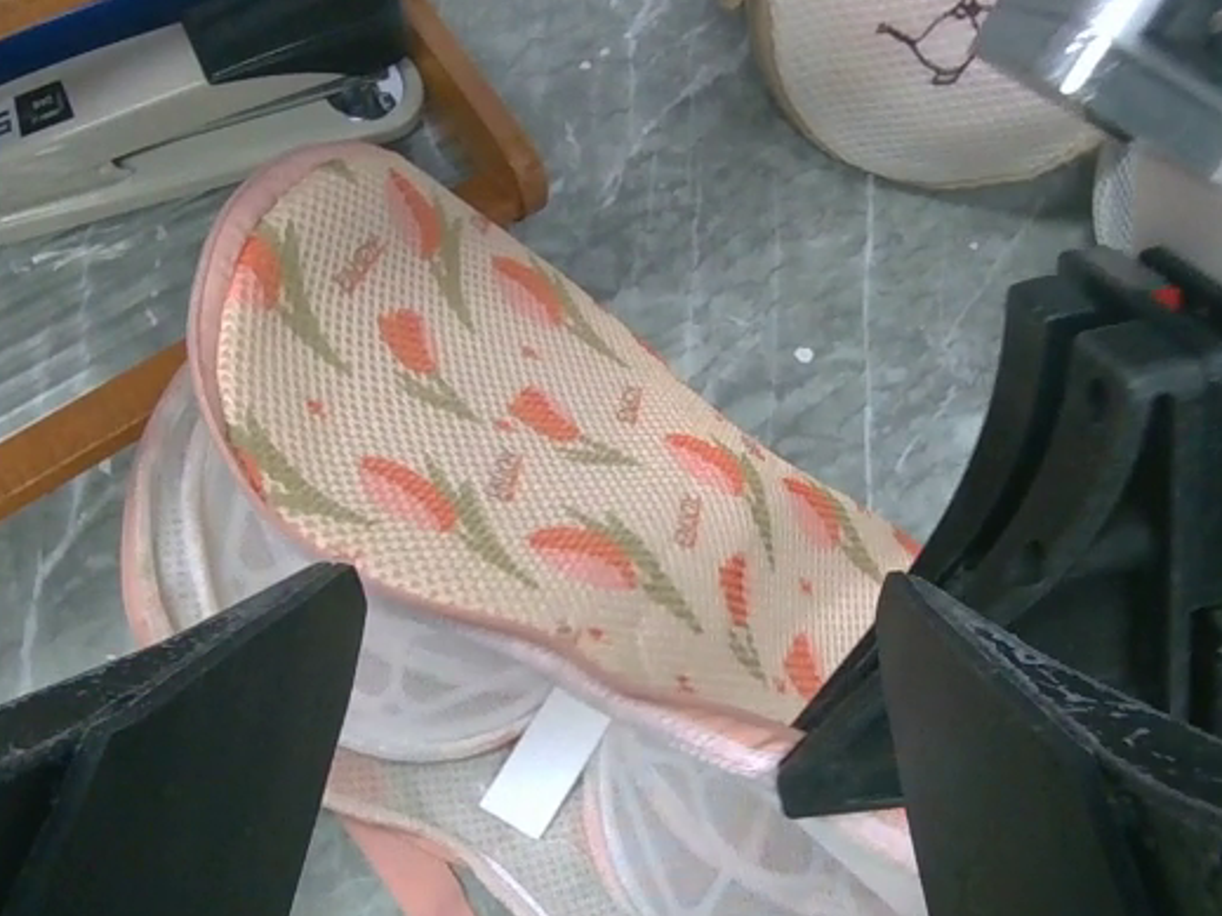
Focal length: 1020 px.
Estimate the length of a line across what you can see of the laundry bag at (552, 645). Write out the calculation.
Physical span ≈ 18.4 cm
Edge pixels: (381, 873), (723, 420)
Span in pixels = √((723 − 381)² + (873 − 420)²) = 568 px
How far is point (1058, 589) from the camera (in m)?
0.186
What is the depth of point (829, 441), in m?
0.400
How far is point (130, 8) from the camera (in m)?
0.301
